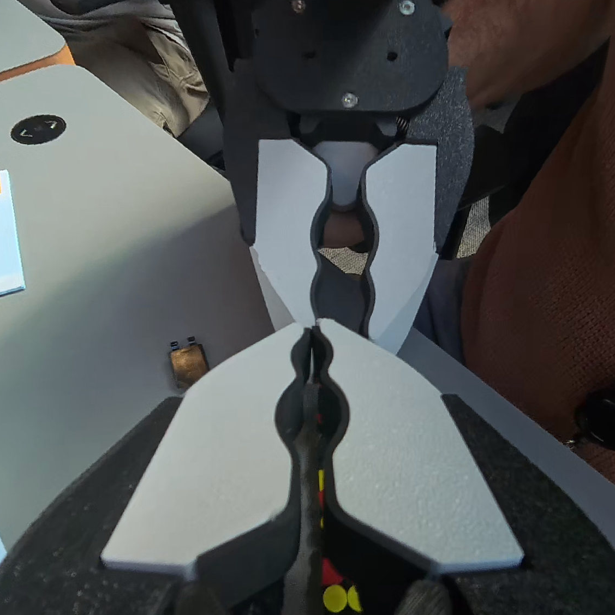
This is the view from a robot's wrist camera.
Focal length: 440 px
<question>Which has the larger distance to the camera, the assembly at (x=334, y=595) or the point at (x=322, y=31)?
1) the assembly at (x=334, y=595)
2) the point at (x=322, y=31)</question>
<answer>2) the point at (x=322, y=31)</answer>
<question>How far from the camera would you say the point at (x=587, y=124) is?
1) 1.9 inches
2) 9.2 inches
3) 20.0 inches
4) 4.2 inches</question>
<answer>2) 9.2 inches</answer>
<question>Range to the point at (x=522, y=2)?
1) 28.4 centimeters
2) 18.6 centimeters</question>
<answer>1) 28.4 centimeters</answer>
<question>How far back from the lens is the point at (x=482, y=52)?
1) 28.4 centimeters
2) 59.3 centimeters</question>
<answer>1) 28.4 centimeters</answer>
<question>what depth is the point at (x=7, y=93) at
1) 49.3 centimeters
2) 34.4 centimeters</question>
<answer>2) 34.4 centimeters</answer>
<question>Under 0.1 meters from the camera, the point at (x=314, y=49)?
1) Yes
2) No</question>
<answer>2) No</answer>
